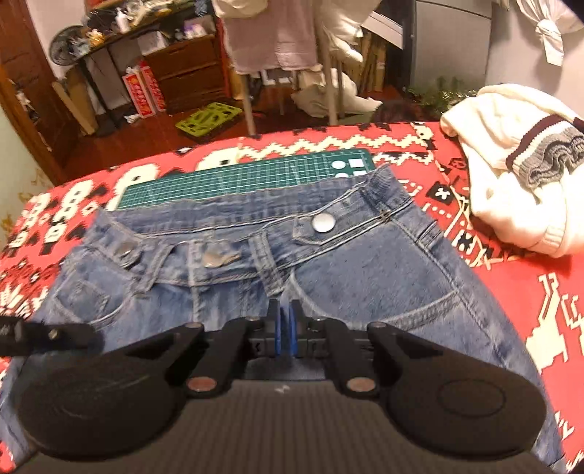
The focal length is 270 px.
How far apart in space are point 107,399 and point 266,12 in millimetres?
891

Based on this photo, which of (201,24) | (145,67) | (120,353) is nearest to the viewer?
(120,353)

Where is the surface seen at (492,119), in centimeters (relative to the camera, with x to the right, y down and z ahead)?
(21.9, -12.5, 19.7)

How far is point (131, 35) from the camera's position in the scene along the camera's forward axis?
118.3cm

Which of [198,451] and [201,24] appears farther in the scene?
[201,24]

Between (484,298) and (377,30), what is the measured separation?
147.8 centimetres

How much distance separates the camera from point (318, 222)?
203 millimetres

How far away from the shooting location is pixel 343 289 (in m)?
0.169

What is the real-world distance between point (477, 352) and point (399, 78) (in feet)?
5.400

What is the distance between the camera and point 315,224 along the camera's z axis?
0.662 feet

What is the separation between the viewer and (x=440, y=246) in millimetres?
176

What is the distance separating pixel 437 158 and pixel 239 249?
0.227m

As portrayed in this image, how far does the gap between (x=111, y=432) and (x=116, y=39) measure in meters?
2.001

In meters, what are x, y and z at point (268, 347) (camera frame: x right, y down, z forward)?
(-0.005, 0.037, 0.088)

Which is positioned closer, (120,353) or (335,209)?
(120,353)

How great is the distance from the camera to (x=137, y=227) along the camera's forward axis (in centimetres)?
24.3

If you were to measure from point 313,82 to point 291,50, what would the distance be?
2.330ft

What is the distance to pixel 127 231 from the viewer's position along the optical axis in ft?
0.777

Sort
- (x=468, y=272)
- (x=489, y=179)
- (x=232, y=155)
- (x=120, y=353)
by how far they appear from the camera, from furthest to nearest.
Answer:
(x=232, y=155), (x=489, y=179), (x=468, y=272), (x=120, y=353)

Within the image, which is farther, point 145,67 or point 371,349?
point 145,67

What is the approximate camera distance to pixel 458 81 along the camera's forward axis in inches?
42.40

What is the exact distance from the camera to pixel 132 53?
147.3 cm

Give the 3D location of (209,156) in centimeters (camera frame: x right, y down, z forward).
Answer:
(-8.8, -10.1, 31.1)
